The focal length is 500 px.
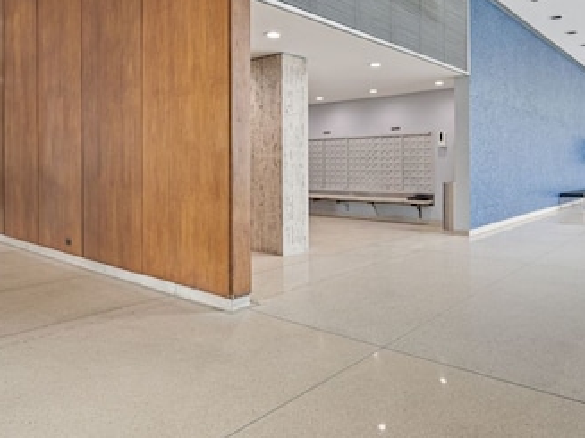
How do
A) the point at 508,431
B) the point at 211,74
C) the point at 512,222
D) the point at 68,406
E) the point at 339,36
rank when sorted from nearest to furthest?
1. the point at 508,431
2. the point at 68,406
3. the point at 211,74
4. the point at 339,36
5. the point at 512,222

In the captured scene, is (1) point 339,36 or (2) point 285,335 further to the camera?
(1) point 339,36

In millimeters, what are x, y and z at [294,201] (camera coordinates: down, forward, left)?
(-300, 7725, -74)

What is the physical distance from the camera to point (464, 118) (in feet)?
27.6

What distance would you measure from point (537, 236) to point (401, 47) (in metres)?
4.21

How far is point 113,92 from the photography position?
583 centimetres

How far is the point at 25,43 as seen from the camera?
760 cm

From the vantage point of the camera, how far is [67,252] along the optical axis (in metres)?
6.96

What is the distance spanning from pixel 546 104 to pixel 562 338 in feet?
33.3

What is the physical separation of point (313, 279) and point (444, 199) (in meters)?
4.73

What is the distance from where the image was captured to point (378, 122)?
38.8 feet

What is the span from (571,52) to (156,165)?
12507 millimetres

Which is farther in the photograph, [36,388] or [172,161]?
[172,161]

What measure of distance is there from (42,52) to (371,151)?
7.16 m

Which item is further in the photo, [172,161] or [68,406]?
[172,161]

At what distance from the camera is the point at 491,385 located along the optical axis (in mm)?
2851

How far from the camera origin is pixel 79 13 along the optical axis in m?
6.34

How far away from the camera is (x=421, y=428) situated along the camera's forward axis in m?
2.45

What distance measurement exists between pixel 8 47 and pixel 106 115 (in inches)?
135

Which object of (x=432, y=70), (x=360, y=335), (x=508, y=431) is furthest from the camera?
(x=432, y=70)

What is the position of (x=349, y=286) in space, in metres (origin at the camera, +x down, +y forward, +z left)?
(0.70, 5.31, -0.64)

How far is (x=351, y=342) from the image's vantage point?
3672 mm

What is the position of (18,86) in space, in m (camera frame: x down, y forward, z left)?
(-2.01, 7.88, 3.98)
